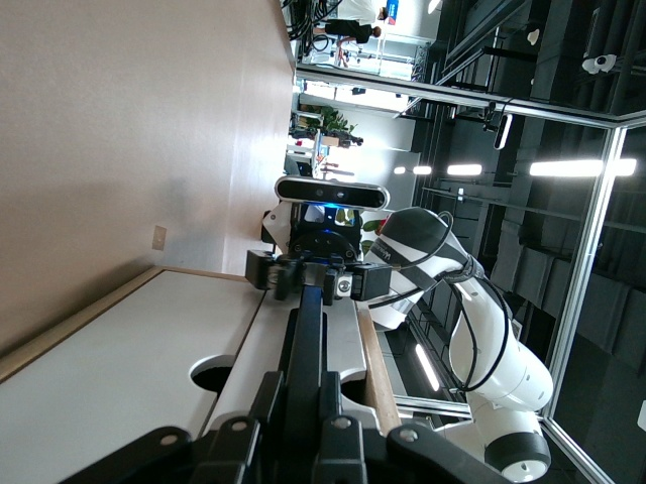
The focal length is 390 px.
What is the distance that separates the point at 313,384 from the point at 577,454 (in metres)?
1.61

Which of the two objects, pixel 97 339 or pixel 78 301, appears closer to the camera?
pixel 97 339

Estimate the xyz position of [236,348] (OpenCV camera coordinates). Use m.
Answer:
(-0.057, 0.065, 0.248)

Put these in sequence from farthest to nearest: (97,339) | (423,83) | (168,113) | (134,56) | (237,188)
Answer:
(423,83) > (237,188) > (168,113) > (134,56) > (97,339)

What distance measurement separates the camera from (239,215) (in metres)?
0.76

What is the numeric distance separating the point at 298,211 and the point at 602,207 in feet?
4.81

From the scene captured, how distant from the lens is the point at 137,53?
29.4 cm

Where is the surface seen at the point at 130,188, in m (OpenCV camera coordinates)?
(-0.158, -0.047, 0.314)

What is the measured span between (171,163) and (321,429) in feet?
1.10

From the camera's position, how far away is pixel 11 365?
0.20m

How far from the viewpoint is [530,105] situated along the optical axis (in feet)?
4.33

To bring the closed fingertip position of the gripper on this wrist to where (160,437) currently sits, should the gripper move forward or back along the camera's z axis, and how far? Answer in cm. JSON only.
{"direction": "back", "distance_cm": 5.5}

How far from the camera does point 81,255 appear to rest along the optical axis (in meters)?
0.26

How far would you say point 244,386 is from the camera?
206mm

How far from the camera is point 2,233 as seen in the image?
0.628 feet

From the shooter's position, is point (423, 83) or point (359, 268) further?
point (423, 83)

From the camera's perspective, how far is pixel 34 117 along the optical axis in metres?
0.20

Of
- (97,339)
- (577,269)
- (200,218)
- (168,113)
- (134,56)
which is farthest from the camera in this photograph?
(577,269)

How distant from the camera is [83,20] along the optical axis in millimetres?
229

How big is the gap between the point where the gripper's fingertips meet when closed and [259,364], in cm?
6.9

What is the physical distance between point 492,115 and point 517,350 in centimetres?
101.9

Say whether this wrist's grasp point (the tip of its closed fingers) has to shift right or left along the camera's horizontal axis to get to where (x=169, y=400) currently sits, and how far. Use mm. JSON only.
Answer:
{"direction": "left", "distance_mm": 67}

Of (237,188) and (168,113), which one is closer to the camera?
(168,113)

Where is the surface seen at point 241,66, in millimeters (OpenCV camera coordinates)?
(-133, -284, 611)

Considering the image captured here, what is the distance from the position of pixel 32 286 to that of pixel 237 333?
121 millimetres

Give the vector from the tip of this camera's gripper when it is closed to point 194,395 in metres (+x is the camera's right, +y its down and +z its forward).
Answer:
(-0.057, 0.014, 0.033)

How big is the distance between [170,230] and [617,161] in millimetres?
1588
